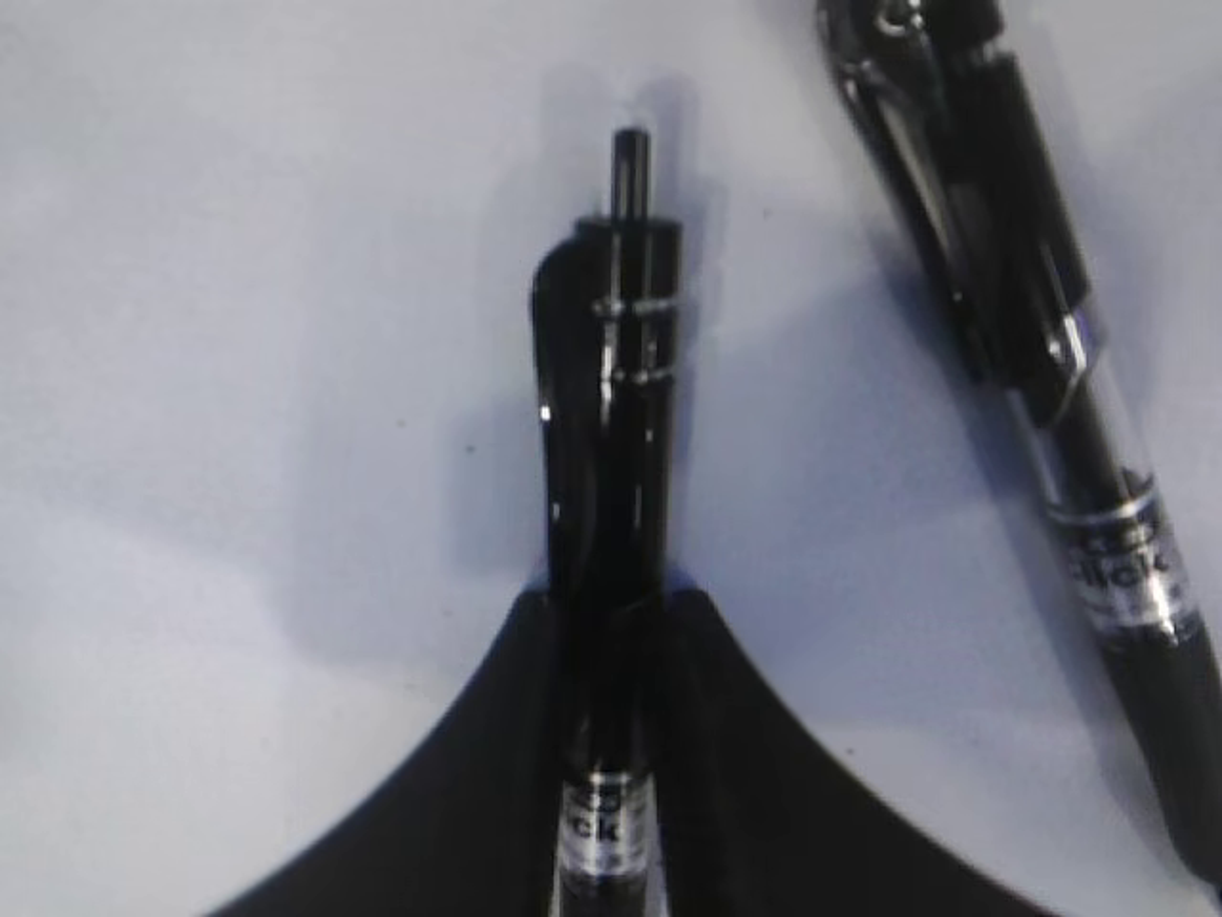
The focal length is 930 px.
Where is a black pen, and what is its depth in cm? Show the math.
Location: (604, 291)
Opposite edges: (548, 520), (664, 526)
Span in the image = √((664 - 548)² + (526 - 520)²) = 116 px
True span ≈ 1.3 cm
Depth = focal length · true span / span in the image = 930 · 1.3 / 116 = 10.4 cm
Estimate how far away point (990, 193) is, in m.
0.092
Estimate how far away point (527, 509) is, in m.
0.115
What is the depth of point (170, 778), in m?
0.131
